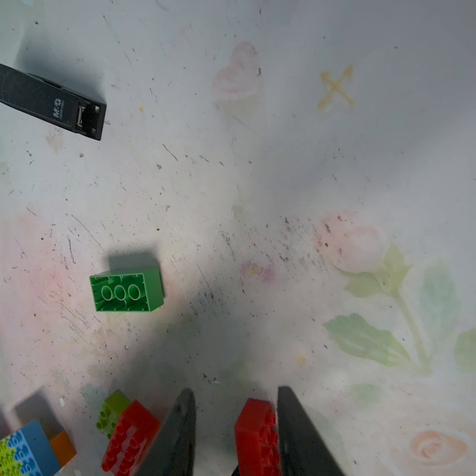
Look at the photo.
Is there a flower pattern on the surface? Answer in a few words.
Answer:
Yes, there is.
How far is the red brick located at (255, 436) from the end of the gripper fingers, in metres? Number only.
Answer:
0.126
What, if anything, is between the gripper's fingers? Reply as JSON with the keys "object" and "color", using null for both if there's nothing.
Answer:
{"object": "toy brick", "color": "red"}
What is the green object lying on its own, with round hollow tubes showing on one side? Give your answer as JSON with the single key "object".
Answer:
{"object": "toy building brick"}
